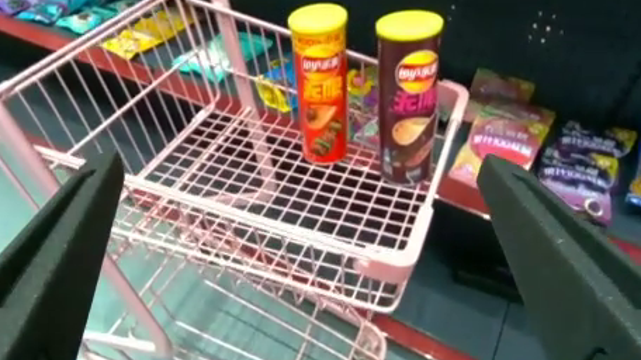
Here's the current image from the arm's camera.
Q1. How far from the camera would you say the spot at pixel [402, 329] is?
A1. 104.4 cm

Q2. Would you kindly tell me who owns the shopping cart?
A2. I'm afraid I can't tell who owns the cart from the photo.

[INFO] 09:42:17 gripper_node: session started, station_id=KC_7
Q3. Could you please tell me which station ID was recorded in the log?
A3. The station ID recorded in the log is KC_7.

Q4. Of the spot at pixel [491, 58] and the spot at pixel [34, 158], which is a longer way from the camera?
A4. the spot at pixel [491, 58]

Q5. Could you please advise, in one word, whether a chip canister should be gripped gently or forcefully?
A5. Gently

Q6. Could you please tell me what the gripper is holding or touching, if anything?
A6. The gripper isn't holding or touching anything.

Q7. Tell me how far into the scene the dark brown can at [408, 89] sits, measured from the camera.
A7. 52.6 cm

Q8. Say how much deeper the spot at pixel [273, 311] sits than the red can at [322, 83].
A8. 55.5 cm

